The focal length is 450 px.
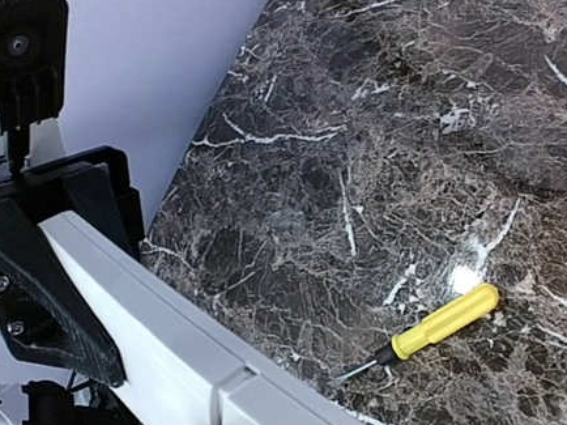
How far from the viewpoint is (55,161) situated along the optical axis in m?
0.177

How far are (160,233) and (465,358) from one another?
46.5cm

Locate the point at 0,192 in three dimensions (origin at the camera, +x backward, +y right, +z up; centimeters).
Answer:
(-14.6, -10.6, 0.9)

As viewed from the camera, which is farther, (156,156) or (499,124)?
(156,156)

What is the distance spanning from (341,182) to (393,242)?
87mm

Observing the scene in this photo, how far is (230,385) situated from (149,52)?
629 millimetres

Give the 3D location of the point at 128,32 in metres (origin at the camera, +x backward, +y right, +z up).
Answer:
(-0.593, -0.222, 0.266)

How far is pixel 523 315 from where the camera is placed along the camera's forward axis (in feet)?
0.842

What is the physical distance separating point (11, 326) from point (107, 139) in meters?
0.518

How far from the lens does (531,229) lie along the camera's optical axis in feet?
0.895

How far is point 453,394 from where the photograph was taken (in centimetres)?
27.0

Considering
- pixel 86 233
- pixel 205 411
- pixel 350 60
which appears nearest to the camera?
pixel 205 411

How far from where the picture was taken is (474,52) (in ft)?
1.156

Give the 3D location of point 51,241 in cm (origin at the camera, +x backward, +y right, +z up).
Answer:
(-13.2, -7.5, -0.8)

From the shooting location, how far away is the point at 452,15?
1.260ft

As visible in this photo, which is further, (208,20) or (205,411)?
(208,20)

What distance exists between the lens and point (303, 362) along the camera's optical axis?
36.8cm

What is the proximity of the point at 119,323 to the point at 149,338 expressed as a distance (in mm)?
16

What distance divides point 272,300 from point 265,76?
30.1 cm

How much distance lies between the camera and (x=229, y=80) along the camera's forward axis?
636mm

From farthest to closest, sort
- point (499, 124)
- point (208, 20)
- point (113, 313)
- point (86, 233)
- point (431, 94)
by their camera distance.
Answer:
point (208, 20) > point (431, 94) > point (499, 124) > point (86, 233) > point (113, 313)

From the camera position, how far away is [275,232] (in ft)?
1.480

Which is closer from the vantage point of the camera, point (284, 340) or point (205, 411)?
point (205, 411)
